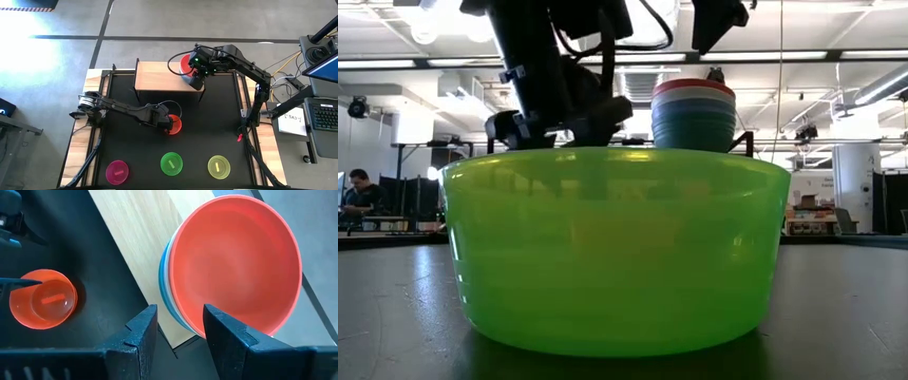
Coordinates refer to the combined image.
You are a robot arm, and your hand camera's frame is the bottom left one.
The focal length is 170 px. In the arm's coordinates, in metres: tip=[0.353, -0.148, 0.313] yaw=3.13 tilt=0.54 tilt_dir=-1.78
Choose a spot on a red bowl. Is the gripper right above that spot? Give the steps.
Red bowl: pixel (237, 259)
Where the gripper would land: (170, 314)
Offset right in the image ≈ 0.090 m
Offset up in the image ≈ 0.072 m
Image right, in the arm's axes = (cos(yaw), sin(yaw)) = (cos(3.13), sin(3.13)) = (-1.000, 0.012)
Image up, in the arm's axes = (-sin(yaw), cos(yaw)) = (-0.012, -1.000)
Move = offset right × image right + offset up × image up = 0.090 × (-1.000, 0.012) + 0.072 × (-0.012, -1.000) = (-0.091, -0.071) m
New position = tip + move = (0.353, -0.148) + (-0.091, -0.071) = (0.262, -0.219) m
Distance to move = √((-0.091)² + (-0.071)²) = 0.115 m
Lined up (within 0.02 m)? 0.115 ≥ 0.02, so no
